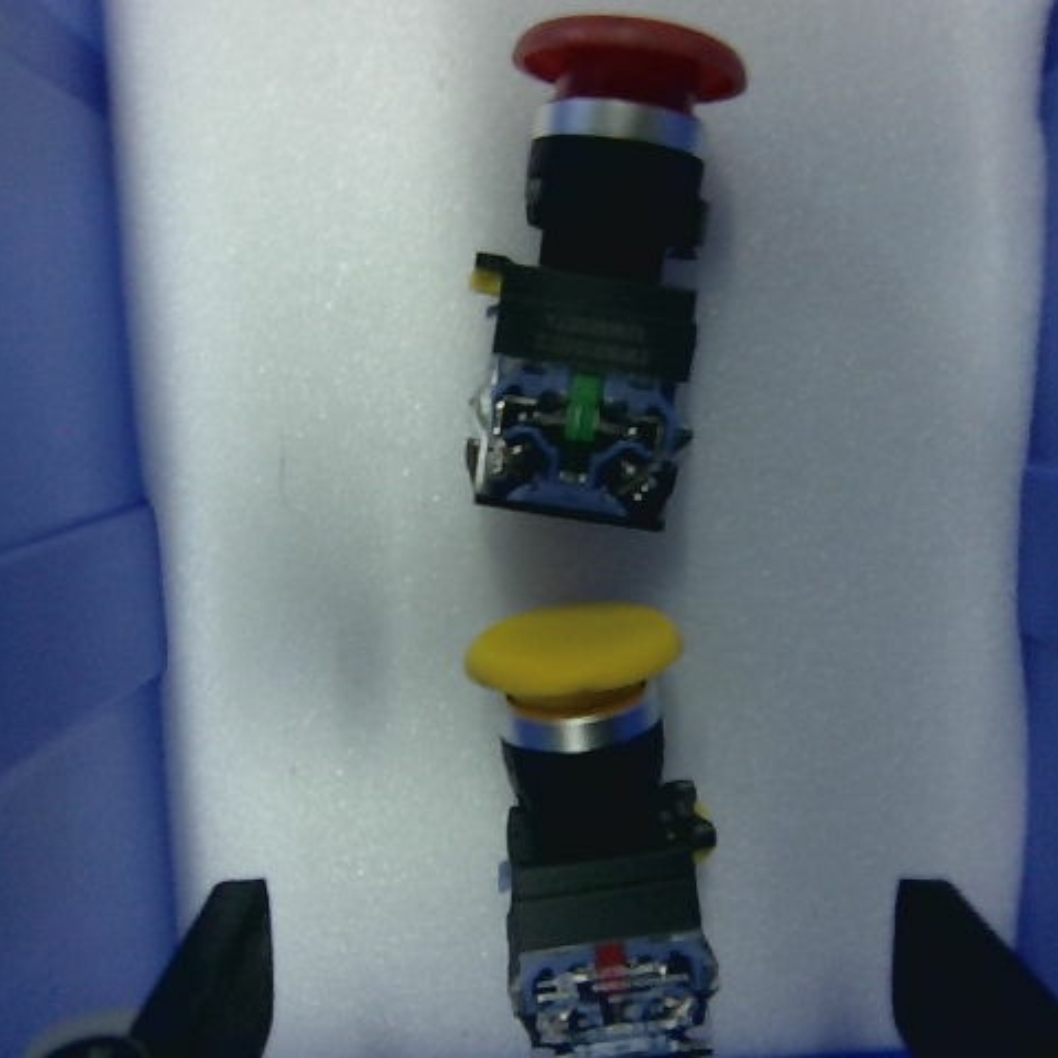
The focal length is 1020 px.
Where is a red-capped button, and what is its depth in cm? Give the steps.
Position in the image: (607, 56)
Edges: (517, 49), (742, 73)
Apparent size = √((742 - 517)² + (73 - 49)²) = 226 px
True size ≈ 3.5 cm
Depth = focal length × true size / apparent size = 1020 × 3.5 / 226 = 15.8 cm
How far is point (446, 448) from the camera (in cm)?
19.8
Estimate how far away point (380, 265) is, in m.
0.193
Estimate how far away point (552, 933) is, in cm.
17.9
